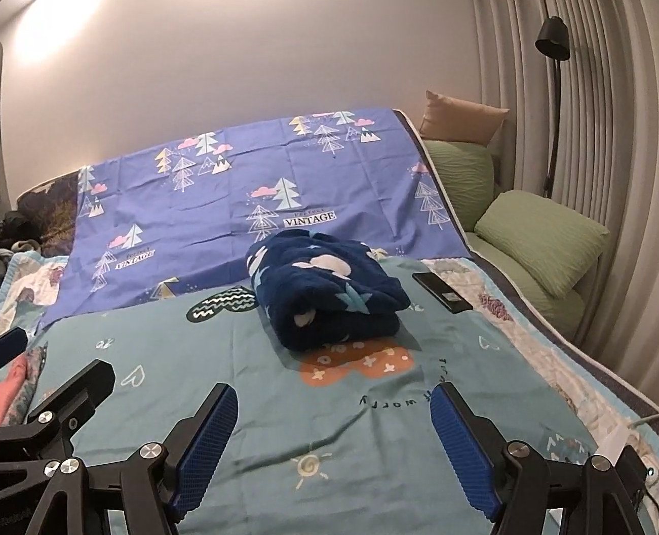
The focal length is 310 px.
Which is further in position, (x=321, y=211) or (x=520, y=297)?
(x=321, y=211)

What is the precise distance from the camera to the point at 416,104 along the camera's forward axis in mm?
1360

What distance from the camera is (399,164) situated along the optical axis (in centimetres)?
117.2

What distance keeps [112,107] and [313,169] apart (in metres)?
1.040

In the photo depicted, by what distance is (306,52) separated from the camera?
1189mm

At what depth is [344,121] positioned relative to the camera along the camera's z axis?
49.95 inches

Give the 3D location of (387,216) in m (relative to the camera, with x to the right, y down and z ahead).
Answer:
(0.195, -0.173, 1.036)

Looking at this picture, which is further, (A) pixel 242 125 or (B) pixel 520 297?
(A) pixel 242 125

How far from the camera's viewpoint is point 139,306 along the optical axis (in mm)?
588

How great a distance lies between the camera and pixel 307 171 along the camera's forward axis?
1133 millimetres

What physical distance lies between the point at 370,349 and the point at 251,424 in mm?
196

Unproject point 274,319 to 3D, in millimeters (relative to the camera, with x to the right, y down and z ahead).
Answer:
(-71, 67, 396)

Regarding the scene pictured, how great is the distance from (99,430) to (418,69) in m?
1.733

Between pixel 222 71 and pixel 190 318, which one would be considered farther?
pixel 222 71

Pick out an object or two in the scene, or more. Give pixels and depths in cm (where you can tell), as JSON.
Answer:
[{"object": "floor lamp", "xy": [554, 40]}, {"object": "black phone", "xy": [441, 291], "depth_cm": 66.3}]

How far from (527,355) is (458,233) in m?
0.640

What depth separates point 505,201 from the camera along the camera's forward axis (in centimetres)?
110.8

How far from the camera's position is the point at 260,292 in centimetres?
45.0
